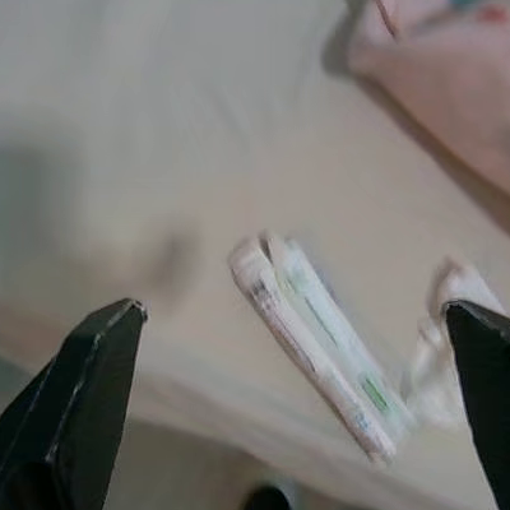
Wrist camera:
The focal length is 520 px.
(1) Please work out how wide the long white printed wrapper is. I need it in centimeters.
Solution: 3.4
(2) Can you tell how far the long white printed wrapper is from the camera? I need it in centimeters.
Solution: 27.5
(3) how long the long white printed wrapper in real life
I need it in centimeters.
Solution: 13.0
